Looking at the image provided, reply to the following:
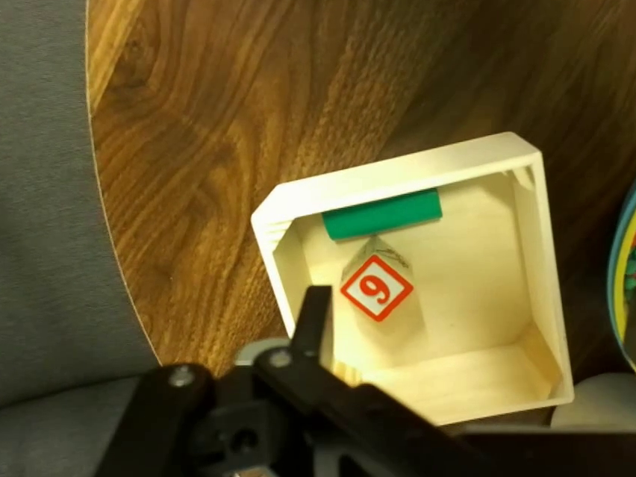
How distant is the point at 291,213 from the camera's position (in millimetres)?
254

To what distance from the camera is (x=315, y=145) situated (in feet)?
0.989

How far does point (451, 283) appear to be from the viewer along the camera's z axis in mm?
318

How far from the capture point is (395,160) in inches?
11.59

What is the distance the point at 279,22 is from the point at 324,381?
0.738ft

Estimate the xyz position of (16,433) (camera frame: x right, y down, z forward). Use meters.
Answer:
(-0.561, 0.366, 1.086)

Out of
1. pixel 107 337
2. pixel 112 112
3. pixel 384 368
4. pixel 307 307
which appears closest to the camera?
pixel 307 307

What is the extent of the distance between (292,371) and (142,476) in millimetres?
35

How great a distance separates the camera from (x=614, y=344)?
12.62 inches

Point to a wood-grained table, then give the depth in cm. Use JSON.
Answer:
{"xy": [207, 199], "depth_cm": 31.8}

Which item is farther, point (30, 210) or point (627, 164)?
point (30, 210)

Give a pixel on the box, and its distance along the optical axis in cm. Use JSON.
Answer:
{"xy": [408, 173], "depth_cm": 26.2}

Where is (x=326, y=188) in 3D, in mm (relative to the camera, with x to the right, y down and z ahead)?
(5, -25, 275)

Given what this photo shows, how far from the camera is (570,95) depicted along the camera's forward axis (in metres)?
0.277

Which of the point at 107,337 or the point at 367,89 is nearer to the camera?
the point at 367,89

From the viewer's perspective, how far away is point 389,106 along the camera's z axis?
0.952 feet

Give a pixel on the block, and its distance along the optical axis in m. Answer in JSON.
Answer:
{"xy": [378, 293], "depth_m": 0.293}

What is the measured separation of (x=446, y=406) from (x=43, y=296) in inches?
38.03

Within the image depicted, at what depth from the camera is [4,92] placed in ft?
3.134

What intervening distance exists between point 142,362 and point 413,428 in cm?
110.4
